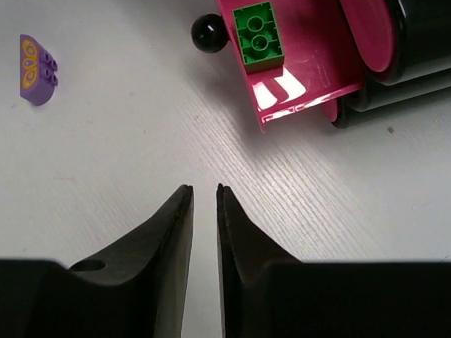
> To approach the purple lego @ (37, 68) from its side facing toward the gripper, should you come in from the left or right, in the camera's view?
right
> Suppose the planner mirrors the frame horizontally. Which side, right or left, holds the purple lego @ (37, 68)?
right
